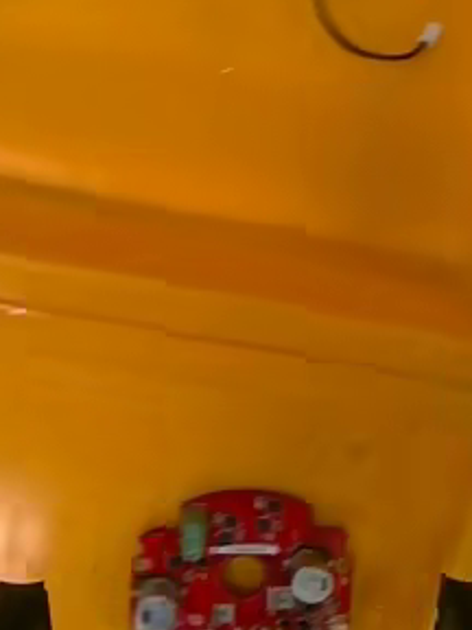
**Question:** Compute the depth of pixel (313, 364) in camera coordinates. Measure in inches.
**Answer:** Pixel (313, 364) lies at roughly 10.7in from the camera.

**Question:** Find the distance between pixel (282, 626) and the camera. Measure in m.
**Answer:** The depth of pixel (282, 626) is 0.374m.

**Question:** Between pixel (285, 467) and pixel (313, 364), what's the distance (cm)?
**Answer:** Pixel (313, 364) lies at a distance from pixel (285, 467) of about 10.0cm.

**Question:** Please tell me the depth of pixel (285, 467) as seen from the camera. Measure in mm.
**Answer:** Relative to the camera, pixel (285, 467) sits at a depth of 360mm.

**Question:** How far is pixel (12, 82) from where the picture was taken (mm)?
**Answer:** From the lens, pixel (12, 82) is about 298mm away.

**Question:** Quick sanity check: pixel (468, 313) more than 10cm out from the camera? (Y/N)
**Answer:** Y.

